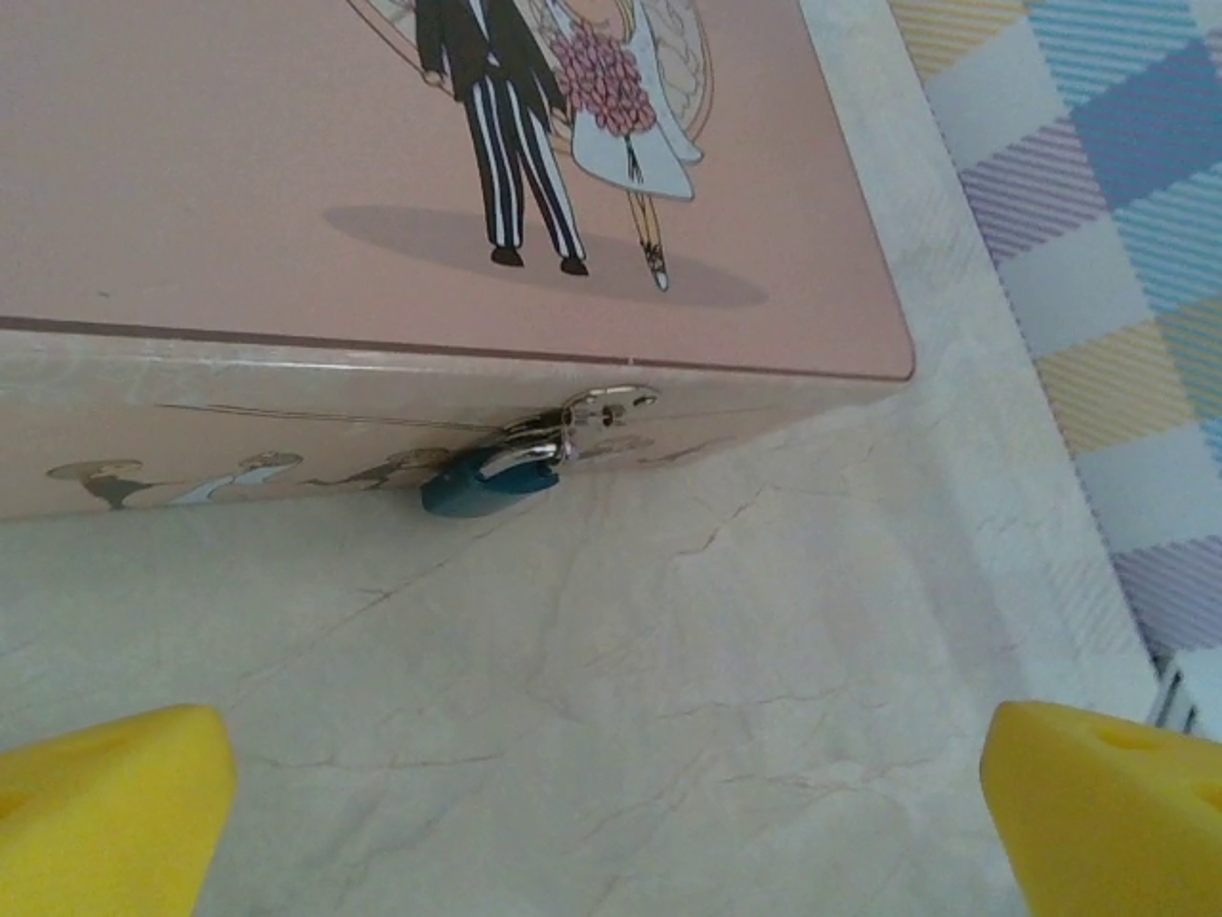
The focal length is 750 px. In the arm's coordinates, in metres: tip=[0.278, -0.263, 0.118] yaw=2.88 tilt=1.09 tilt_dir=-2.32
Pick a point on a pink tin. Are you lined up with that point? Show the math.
Pink tin: at (231, 172)
Going straight down, the gripper lands at: (301, 776)
Offset right in the picture ≈ -0.055 m
Offset up in the picture ≈ 0.067 m
Picture right, in the arm's axes = (cos(yaw), sin(yaw)) = (cos(2.88), sin(2.88)) = (-0.966, 0.259)
Picture up, in the arm's axes = (-sin(yaw), cos(yaw)) = (-0.259, -0.966)
Move = offset right × picture right + offset up × picture up = -0.055 × (-0.966, 0.259) + 0.067 × (-0.259, -0.966) = (0.036, -0.079) m
Target = tip + move = (0.278, -0.263) + (0.036, -0.079) = (0.314, -0.342) m
Distance to move = √(0.036² + (-0.079)²) = 0.087 m
Lined up (within 0.02 m)? 0.087 ≥ 0.02, so no
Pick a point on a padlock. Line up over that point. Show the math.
Padlock: at (493, 480)
Going straight down, the gripper lands at: (301, 776)
Offset right in the picture ≈ 0.016 m
Offset up in the picture ≈ 0.059 m
Picture right, in the arm's axes = (cos(yaw), sin(yaw)) = (cos(2.88), sin(2.88)) = (-0.966, 0.259)
Picture up, in the arm's axes = (-sin(yaw), cos(yaw)) = (-0.259, -0.966)
Move = offset right × picture right + offset up × picture up = 0.016 × (-0.966, 0.259) + 0.059 × (-0.259, -0.966) = (-0.031, -0.053) m
Target = tip + move = (0.278, -0.263) + (-0.031, -0.053) = (0.247, -0.316) m
Distance to move = √((-0.031)² + (-0.053)²) = 0.061 m
Lined up before the move (within 0.02 m)? 0.061 ≥ 0.02, so no
